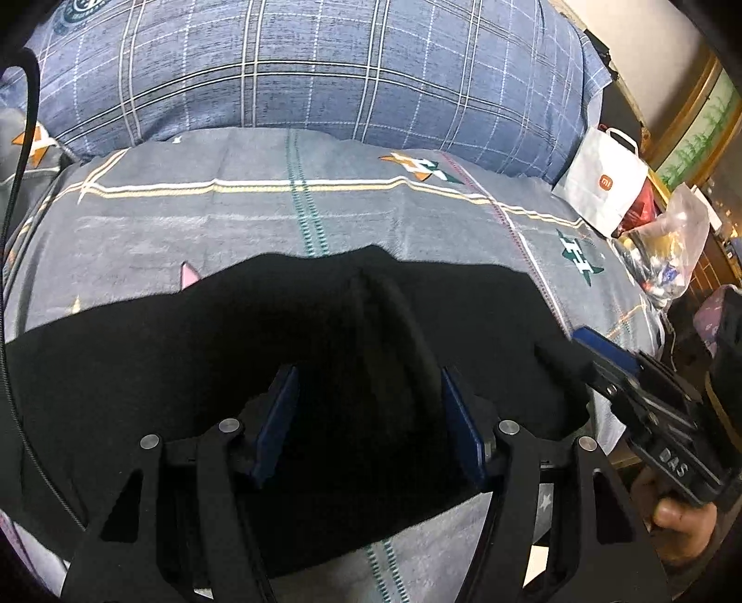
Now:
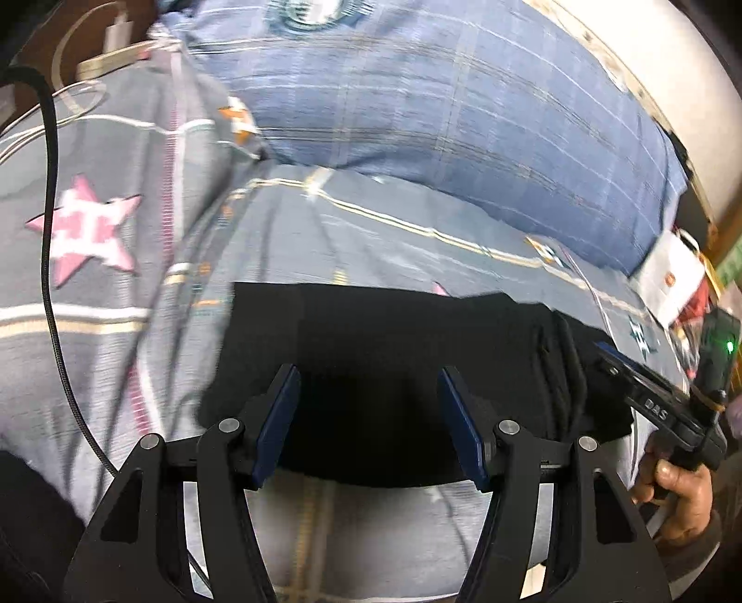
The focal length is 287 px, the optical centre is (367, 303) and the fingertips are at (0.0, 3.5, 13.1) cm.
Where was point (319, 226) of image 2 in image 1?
[72, 237]
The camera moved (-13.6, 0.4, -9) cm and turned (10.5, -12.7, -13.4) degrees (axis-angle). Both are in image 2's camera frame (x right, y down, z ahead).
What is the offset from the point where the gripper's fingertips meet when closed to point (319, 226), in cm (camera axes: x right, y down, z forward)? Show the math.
Match in image 1: (72, 237)
Lens distortion: too large to triangulate
Depth by eye: about 28.3 cm
Right of the camera: about -4.8 cm
Down from the camera: about -7.9 cm
Offset = (right, down, depth) - fingertips = (-4.8, -7.9, 28.3) - (0.0, 3.5, 13.1) = (-4.8, -11.4, 15.2) cm
If I closed now, would that point be between the fingertips? no
